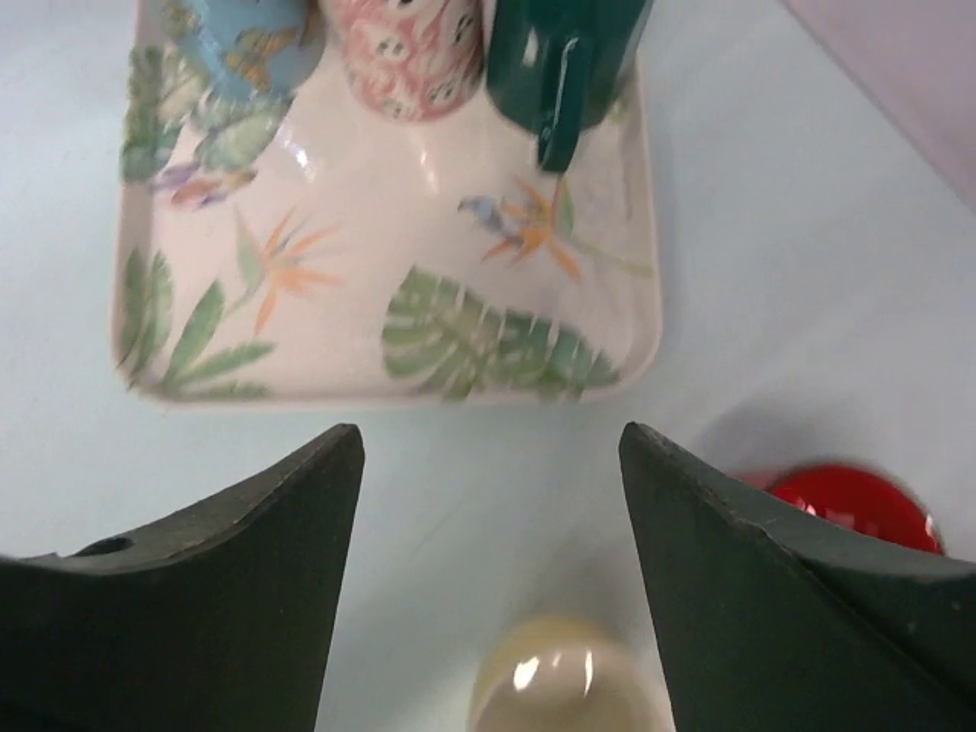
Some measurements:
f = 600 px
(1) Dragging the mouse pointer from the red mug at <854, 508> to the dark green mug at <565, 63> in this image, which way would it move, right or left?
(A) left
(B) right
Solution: A
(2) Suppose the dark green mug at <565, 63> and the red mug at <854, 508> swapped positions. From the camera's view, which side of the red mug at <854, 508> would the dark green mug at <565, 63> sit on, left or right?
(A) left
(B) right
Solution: B
